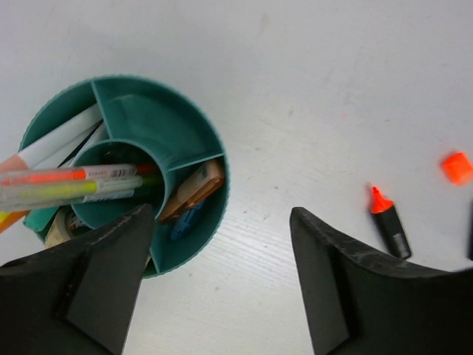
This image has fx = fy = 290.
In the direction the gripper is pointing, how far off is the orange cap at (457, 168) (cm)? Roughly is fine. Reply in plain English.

Ignoring sideways offset, the orange cap at (457, 168) is ahead of the fingertips along the tool axis by 14 cm.

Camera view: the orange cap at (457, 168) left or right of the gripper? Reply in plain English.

Relative to the gripper, the orange cap at (457, 168) is on the right.

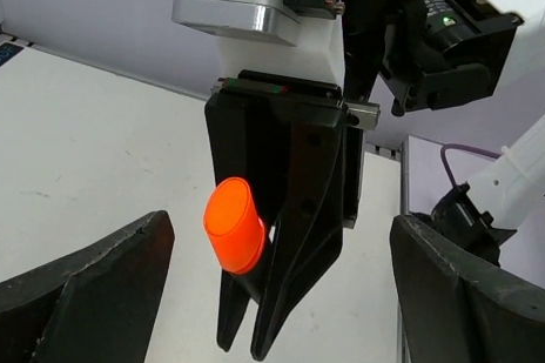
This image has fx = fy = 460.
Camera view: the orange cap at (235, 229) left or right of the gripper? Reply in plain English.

Relative to the gripper, the orange cap at (235, 229) is on the left.

